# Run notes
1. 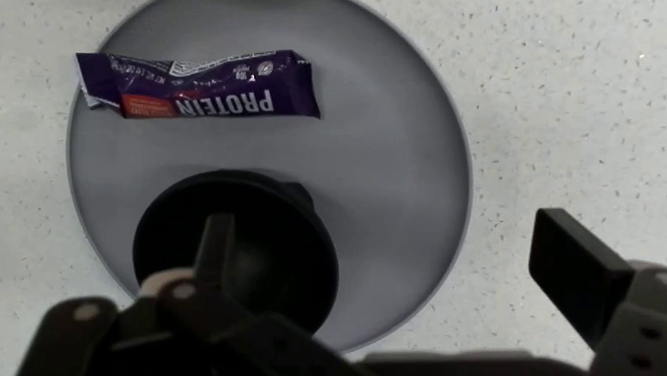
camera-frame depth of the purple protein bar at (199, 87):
315 mm.
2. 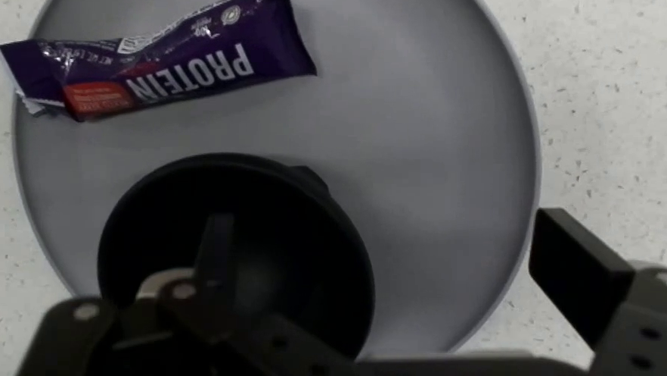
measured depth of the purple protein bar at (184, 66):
240 mm.
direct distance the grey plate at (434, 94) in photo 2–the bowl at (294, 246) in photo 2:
97 mm.
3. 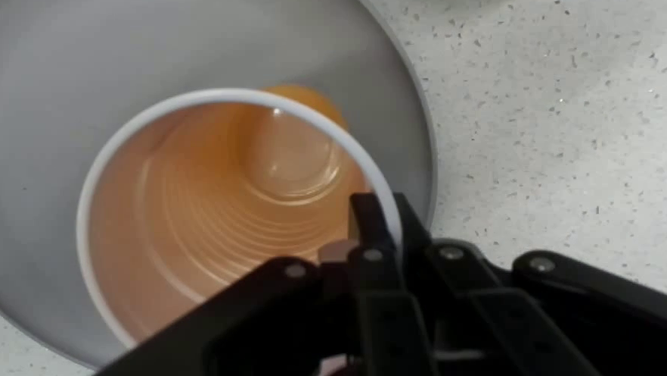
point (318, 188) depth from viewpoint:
250 mm.
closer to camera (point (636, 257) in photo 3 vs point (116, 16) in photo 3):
Point (116, 16) in photo 3.
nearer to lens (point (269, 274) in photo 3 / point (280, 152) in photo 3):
Point (269, 274) in photo 3.
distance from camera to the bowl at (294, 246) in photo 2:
229 mm.
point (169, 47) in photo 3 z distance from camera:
254 mm.
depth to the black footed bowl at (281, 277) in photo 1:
320 mm.
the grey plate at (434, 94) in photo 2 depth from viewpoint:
260 mm.
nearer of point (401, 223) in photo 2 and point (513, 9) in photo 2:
Point (513, 9) in photo 2.
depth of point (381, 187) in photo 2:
279 mm.
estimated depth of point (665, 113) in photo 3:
280 mm.
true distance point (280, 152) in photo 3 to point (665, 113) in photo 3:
185 mm.
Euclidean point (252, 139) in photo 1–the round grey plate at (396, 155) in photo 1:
93 mm.
